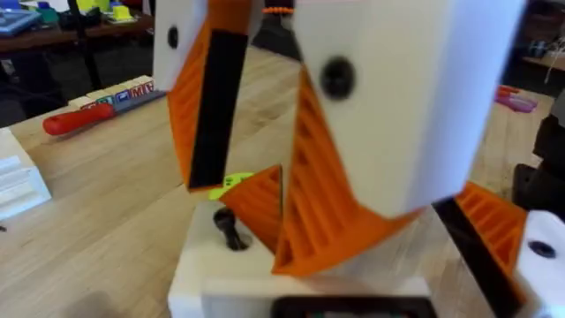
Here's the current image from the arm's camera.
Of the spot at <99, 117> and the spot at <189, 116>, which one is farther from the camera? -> spot at <99, 117>
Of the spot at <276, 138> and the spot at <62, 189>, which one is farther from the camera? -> spot at <276, 138>
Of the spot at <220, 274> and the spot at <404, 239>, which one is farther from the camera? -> spot at <404, 239>
